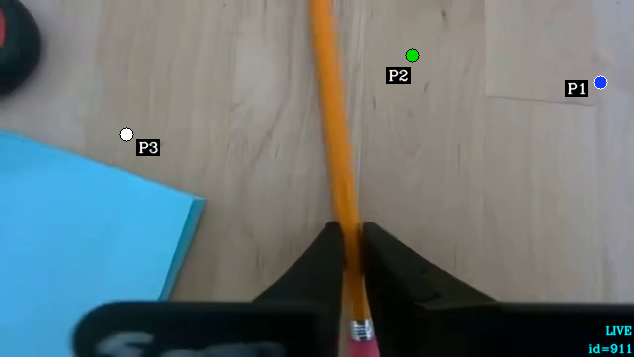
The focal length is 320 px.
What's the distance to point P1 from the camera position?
Approximately 119 millimeters
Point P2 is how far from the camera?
Approximately 112 millimeters
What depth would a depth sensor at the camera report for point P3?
Approximately 101 millimeters
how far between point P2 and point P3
Approximately 100 millimeters
